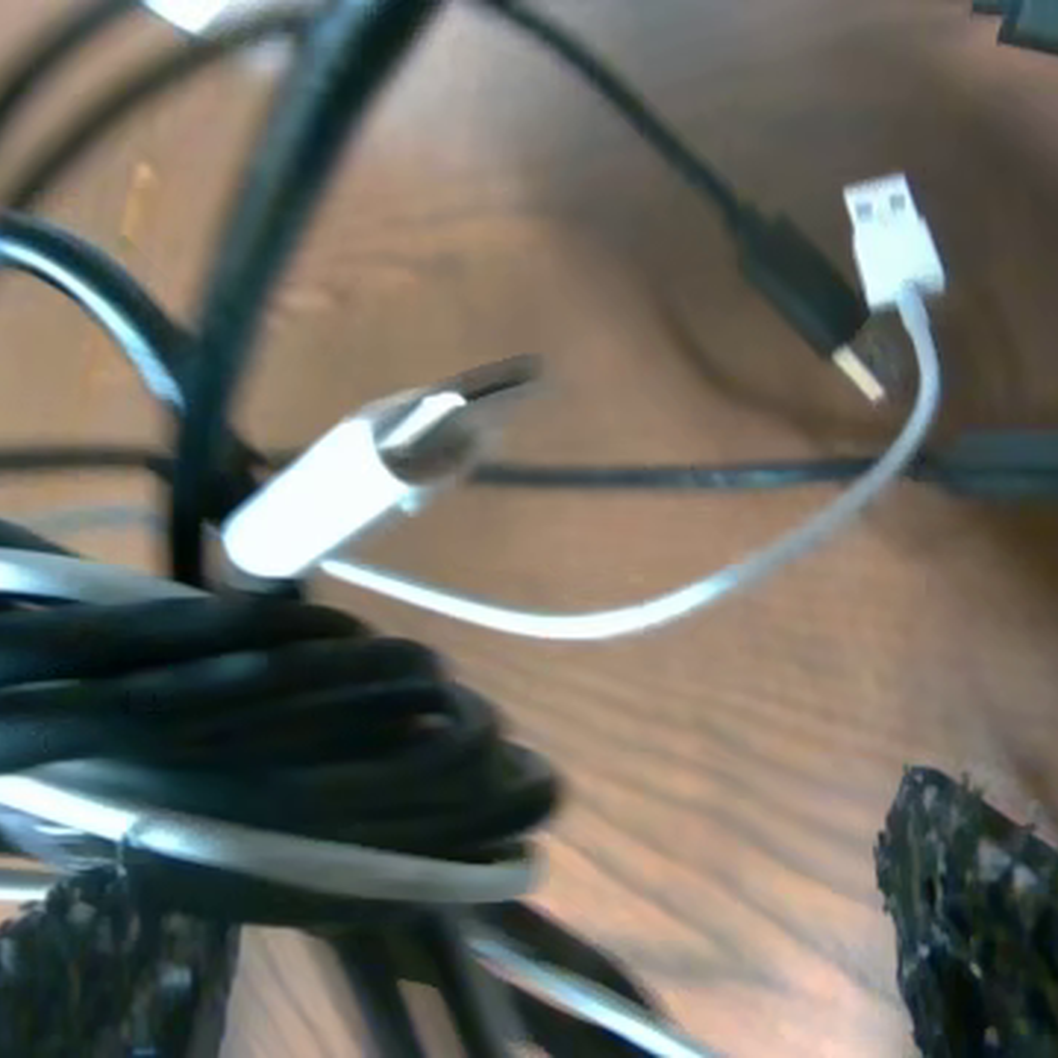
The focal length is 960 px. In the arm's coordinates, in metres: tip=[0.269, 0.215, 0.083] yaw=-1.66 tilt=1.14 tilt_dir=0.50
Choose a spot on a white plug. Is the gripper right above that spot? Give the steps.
White plug: at (912, 268)
Going straight down, the gripper lands at: (538, 875)
Error right in the picture ≈ 0.009 m
Error up in the picture ≈ 0.114 m
Picture right, in the arm's axes = (cos(yaw), sin(yaw)) = (cos(-1.66), sin(-1.66)) = (-0.089, -0.996)
Picture up, in the arm's axes = (-sin(yaw), cos(yaw)) = (0.996, -0.089)
Move = error right × picture right + error up × picture up = 0.009 × (-0.089, -0.996) + 0.114 × (0.996, -0.089) = (0.113, -0.019) m
Target = tip + move = (0.269, 0.215) + (0.113, -0.019) = (0.382, 0.196) m
Length of the move = √(0.113² + (-0.019)²) = 0.115 m
Lined up (within 0.02 m)? 0.115 ≥ 0.02, so no
